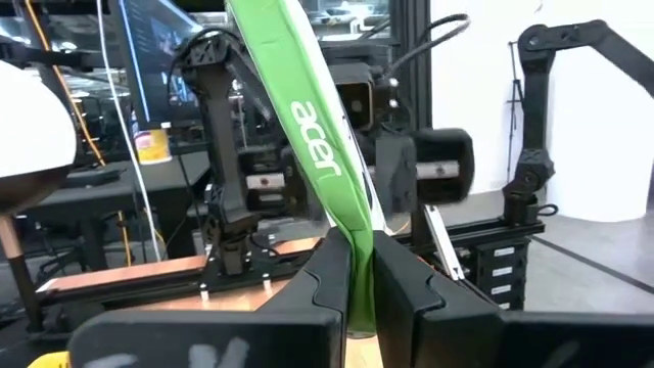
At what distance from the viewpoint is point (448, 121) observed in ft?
10.981

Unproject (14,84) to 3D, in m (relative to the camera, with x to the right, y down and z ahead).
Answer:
(-0.377, -0.123, 0.392)

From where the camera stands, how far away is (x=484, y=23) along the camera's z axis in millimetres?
3122

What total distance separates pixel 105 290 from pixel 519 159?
831mm

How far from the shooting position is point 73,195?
84.8cm

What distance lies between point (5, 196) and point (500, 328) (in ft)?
1.768

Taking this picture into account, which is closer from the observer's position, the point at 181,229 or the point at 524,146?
the point at 524,146

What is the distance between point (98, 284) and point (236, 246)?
28.3 centimetres

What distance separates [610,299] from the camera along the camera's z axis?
1.770 metres

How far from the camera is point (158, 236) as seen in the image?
2.895 ft

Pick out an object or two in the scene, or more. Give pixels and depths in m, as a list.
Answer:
- card (307,112): 0.083 m

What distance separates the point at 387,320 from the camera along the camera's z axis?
8.1 centimetres

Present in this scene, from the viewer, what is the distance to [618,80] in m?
2.542

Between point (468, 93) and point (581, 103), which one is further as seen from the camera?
point (468, 93)

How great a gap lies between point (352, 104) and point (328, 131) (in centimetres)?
19.6

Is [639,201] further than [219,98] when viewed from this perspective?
Yes

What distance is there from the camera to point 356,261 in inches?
3.14

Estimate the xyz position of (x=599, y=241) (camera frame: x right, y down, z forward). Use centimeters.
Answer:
(199.7, 40.4, 242.9)
